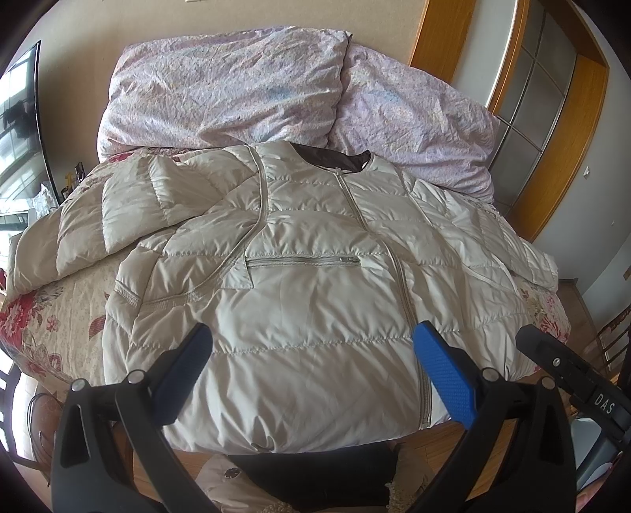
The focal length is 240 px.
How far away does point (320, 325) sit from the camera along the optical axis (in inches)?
7.84

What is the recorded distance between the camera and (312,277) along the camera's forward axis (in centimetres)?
23.6

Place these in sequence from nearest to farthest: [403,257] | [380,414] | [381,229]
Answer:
[380,414] → [403,257] → [381,229]

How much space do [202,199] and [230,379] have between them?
25.1 cm

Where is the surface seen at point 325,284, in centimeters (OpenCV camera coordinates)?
(1.1, 2.6, 23.0)

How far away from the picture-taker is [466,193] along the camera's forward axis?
0.618 m

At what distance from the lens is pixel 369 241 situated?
0.282 meters

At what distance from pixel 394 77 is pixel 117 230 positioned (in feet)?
2.213

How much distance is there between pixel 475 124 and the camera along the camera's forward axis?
53.8cm

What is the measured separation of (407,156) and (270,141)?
0.345 metres

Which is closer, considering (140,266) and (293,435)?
(293,435)

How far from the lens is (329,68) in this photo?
0.440m

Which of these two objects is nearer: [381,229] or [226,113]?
[381,229]

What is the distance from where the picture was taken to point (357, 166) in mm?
503

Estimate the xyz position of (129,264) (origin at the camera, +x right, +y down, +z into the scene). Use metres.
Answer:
(-0.193, 0.007, 0.200)

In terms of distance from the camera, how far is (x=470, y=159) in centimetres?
55.9

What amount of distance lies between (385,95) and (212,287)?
1.867 feet
